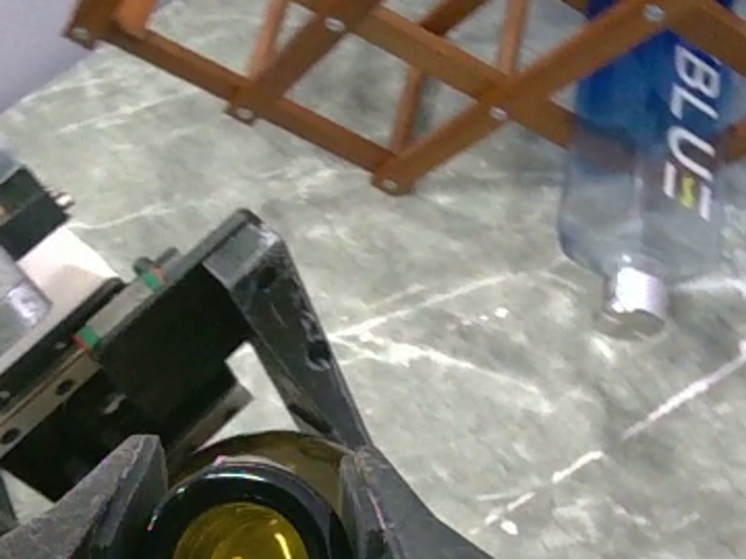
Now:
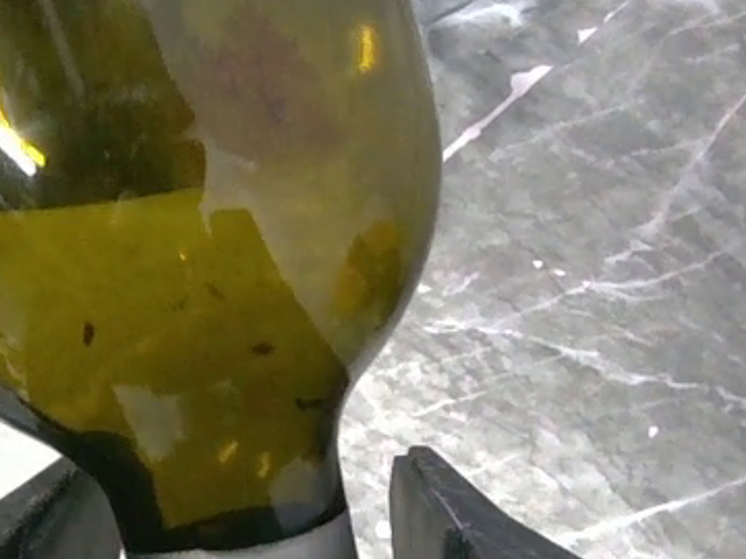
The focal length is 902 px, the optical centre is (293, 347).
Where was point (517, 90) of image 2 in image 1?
[745, 354]
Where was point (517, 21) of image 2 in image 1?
out of view
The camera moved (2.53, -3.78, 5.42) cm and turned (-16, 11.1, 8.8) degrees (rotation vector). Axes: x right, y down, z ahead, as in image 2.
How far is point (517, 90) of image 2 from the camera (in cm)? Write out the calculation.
Match in image 1: (745, 354)
Lens distortion: small
Without the rotation = (745, 354) rotated by (16, -11.1, -8.8) degrees = (535, 50)
Disparity in y = 50 - 90 = -40 px
Pixels from centre = 50 - 347 = -297 px
Depth = (focal length × move down - pixels from centre × move ahead) / disparity = (902 × (-3.78) - (-297) × 5.42) / (-40) = (-3409.56 - (-1609.74)) / (-40) = -1799.82 / (-40) = 45.0 cm
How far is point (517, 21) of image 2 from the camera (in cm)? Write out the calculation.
Match in image 1: out of view, so can't triangulate
Estimated depth ≈ 44.6 cm
